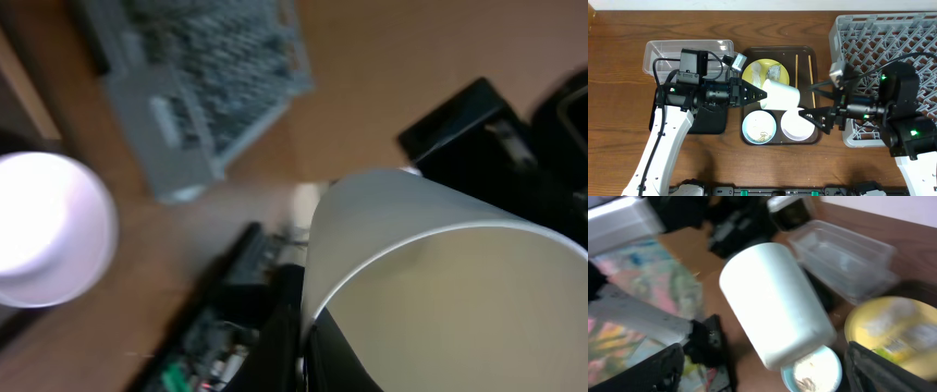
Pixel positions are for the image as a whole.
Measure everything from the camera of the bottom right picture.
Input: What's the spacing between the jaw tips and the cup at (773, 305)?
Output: 44 millimetres.
